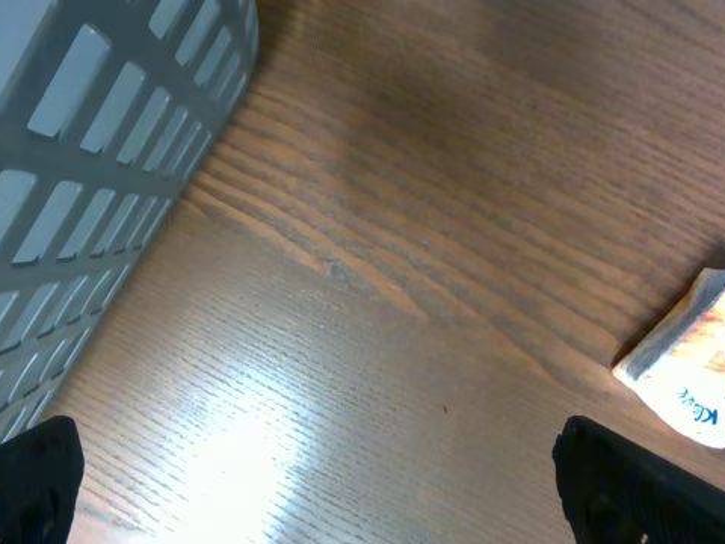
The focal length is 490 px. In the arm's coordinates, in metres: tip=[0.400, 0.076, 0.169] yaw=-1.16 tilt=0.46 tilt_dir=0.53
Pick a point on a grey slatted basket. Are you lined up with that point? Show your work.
Grey slatted basket: pixel (29, 114)
Where the gripper would land: (331, 332)
Offset right in the image ≈ -0.069 m
Offset up in the image ≈ 0.070 m
Image right, in the arm's axes = (cos(yaw), sin(yaw)) = (cos(-1.16), sin(-1.16)) = (0.399, -0.917)
Image up, in the arm's axes = (-sin(yaw), cos(yaw)) = (0.917, 0.399)
Move = offset right × image right + offset up × image up = -0.069 × (0.399, -0.917) + 0.070 × (0.917, 0.399) = (0.037, 0.091) m
New position = tip + move = (0.400, 0.076) + (0.037, 0.091) = (0.437, 0.167) m
Distance to move = √(0.037² + 0.091²) = 0.098 m
Lined up (within 0.02 m)? 0.098 ≥ 0.02, so no
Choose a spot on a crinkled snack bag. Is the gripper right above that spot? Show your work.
Crinkled snack bag: pixel (713, 355)
Where the gripper would land: (331, 332)
Offset right in the image ≈ 0.182 m
Offset up in the image ≈ -0.004 m
Image right, in the arm's axes = (cos(yaw), sin(yaw)) = (cos(-1.16), sin(-1.16)) = (0.399, -0.917)
Image up, in the arm's axes = (-sin(yaw), cos(yaw)) = (0.917, 0.399)
Move = offset right × image right + offset up × image up = 0.182 × (0.399, -0.917) + (-0.004) × (0.917, 0.399) = (0.069, -0.168) m
New position = tip + move = (0.400, 0.076) + (0.069, -0.168) = (0.469, -0.092) m
Distance to move = √(0.069² + (-0.168)²) = 0.182 m
Lined up (within 0.02 m)? 0.182 ≥ 0.02, so no
